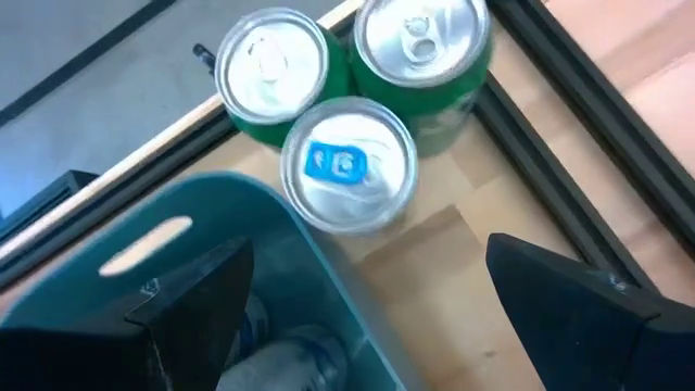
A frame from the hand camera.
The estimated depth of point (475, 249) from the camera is 24.2 centimeters.
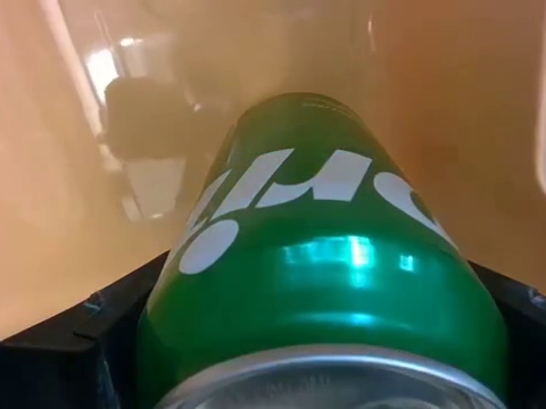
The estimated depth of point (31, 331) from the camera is 6.0 centimeters.
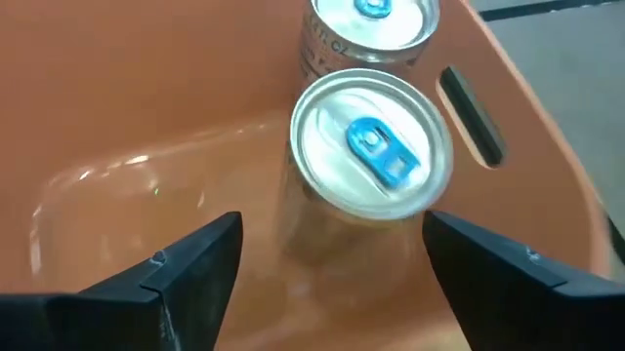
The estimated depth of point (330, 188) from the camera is 9.0 centimeters.
